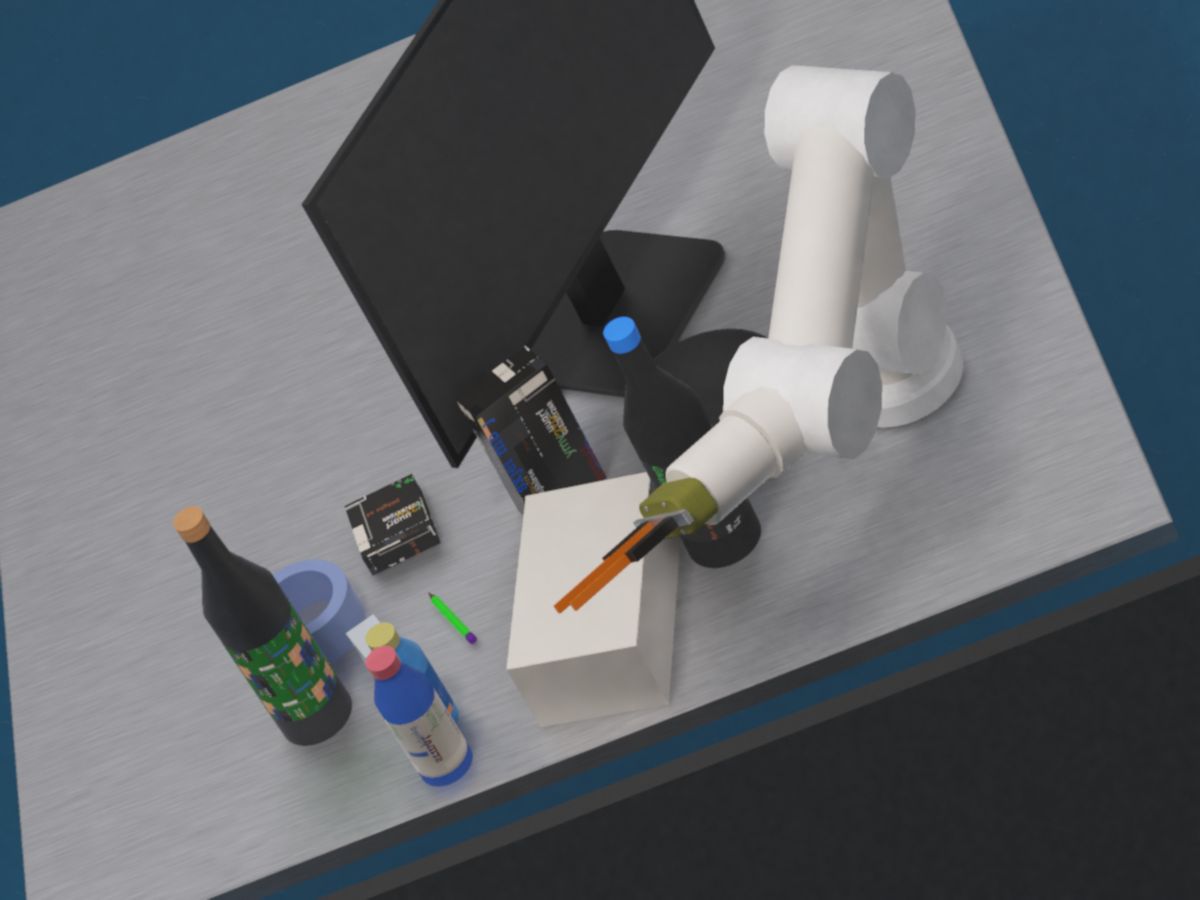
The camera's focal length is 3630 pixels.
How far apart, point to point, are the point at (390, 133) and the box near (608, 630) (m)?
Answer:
Best guess: 0.51 m.
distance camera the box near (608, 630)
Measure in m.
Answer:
Close to 3.39 m.
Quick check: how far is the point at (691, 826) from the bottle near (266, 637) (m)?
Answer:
About 0.62 m, straight-line.
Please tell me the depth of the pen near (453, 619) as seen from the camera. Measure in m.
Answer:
It's about 3.59 m away.
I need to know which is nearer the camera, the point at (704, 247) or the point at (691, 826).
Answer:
the point at (691, 826)
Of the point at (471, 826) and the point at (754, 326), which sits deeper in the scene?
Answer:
the point at (471, 826)
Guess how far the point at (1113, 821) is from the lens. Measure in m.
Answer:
3.08 m.
